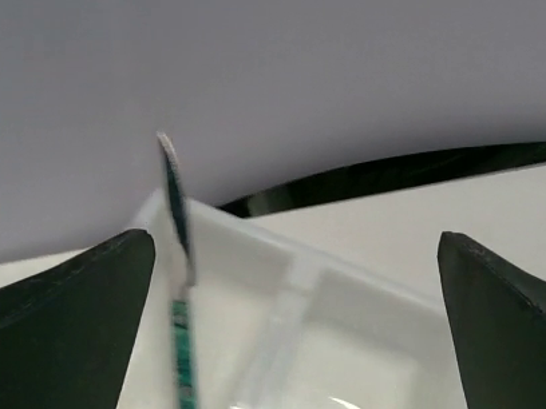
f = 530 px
what is distance of pixel (422, 191) to the camera
510 mm.
How much distance separates the camera from pixel (24, 257)?
432 mm.
What's the depth of pixel (154, 370) in this frame?
363 mm.
distance from camera to pixel (43, 353)?
97 mm.
Measure the straight-line distance from pixel (422, 191) to pixel (43, 353).
455 mm.
What depth would a depth sensor at the camera report for pixel (303, 7)?
320 mm.
Pixel (543, 134) — depth?
558 mm.
